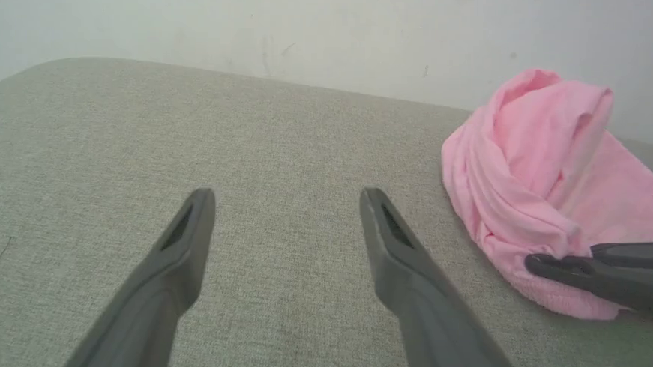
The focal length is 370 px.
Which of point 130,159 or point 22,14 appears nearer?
point 130,159

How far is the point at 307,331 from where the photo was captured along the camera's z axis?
193mm

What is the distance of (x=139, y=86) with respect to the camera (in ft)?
1.267

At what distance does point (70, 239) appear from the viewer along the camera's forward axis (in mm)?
211

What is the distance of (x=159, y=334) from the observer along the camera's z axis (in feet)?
0.224

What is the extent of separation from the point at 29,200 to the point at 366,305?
22.9 cm

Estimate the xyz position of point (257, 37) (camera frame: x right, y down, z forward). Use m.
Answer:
(-0.114, -0.241, 0.593)

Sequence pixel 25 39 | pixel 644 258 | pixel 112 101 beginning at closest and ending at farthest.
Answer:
pixel 644 258 < pixel 112 101 < pixel 25 39

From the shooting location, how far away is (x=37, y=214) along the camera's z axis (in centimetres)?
22.1

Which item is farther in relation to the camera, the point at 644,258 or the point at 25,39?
the point at 25,39

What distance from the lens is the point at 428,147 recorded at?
351 mm

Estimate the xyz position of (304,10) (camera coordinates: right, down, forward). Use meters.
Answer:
(-0.036, -0.270, 0.564)

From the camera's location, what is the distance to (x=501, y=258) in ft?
0.691

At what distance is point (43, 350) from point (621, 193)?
14.12 inches

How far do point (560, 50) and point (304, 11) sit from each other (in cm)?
40.6

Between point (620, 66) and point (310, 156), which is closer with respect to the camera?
point (310, 156)

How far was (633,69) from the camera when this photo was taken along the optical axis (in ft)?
1.940

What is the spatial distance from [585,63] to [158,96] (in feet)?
2.084

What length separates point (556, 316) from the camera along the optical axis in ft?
0.730

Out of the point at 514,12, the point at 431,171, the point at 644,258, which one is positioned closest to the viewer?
the point at 644,258

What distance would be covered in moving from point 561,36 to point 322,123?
1.471 ft

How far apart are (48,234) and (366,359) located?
0.657 feet

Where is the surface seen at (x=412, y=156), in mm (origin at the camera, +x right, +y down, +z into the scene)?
(76, -24, 334)
